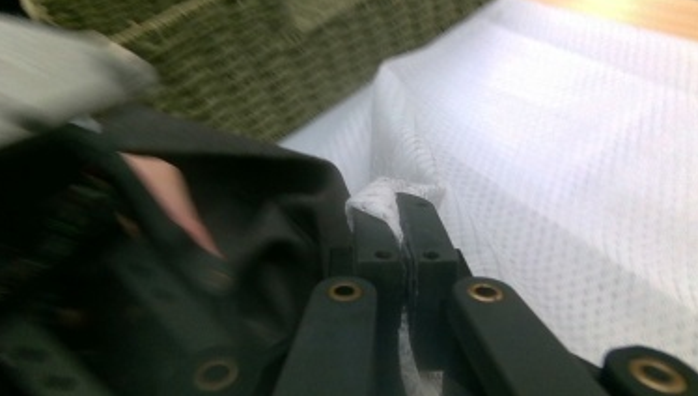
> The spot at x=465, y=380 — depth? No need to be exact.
7 cm
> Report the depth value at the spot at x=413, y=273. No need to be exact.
8 cm
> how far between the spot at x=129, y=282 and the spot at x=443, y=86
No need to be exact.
28 cm
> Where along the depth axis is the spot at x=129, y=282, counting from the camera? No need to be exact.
11 cm
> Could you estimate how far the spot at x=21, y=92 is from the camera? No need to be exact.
7 cm
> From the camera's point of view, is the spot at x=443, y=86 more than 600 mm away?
No
